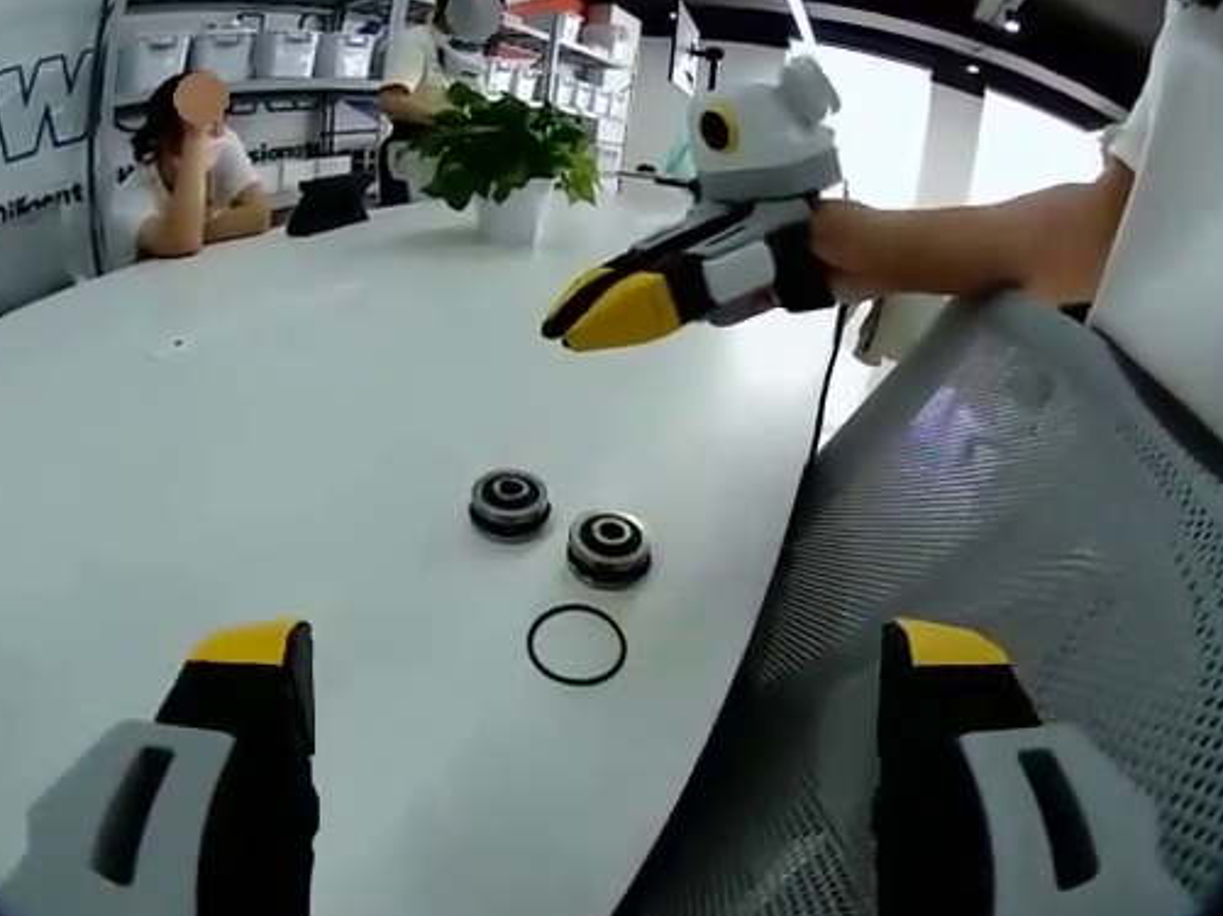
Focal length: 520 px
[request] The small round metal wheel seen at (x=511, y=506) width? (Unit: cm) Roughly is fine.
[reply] 4
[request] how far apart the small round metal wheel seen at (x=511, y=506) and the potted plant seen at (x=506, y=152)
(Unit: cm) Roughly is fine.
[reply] 75
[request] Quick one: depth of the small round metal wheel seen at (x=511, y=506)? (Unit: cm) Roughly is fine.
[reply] 26
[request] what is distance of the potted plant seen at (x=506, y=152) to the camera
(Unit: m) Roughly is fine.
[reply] 0.82
